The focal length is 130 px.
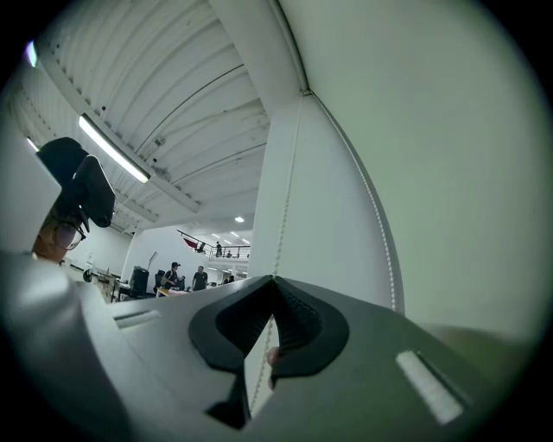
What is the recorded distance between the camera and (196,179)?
5.160ft

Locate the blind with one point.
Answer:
[441,190]

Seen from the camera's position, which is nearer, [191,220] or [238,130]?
[238,130]

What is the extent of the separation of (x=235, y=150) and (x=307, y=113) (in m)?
1.031

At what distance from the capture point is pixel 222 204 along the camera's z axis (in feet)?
6.378

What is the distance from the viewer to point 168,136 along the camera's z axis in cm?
99.9

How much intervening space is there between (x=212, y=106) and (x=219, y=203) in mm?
1397

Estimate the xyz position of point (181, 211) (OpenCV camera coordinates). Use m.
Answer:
(-1.809, -0.096, 2.151)

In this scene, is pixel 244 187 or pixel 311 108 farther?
pixel 244 187

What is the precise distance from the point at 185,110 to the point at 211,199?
1.373 m

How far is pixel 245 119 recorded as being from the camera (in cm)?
93.2

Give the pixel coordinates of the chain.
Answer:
[291,169]

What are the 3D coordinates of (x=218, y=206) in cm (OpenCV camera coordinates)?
(-92.1, -14.9, 195.7)

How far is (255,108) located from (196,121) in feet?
1.816

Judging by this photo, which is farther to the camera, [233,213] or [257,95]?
[233,213]

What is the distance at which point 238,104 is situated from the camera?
0.808 m

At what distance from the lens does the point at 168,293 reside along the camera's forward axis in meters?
2.120

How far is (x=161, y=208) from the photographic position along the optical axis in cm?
219.5

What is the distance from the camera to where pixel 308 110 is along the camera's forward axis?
39.7 centimetres
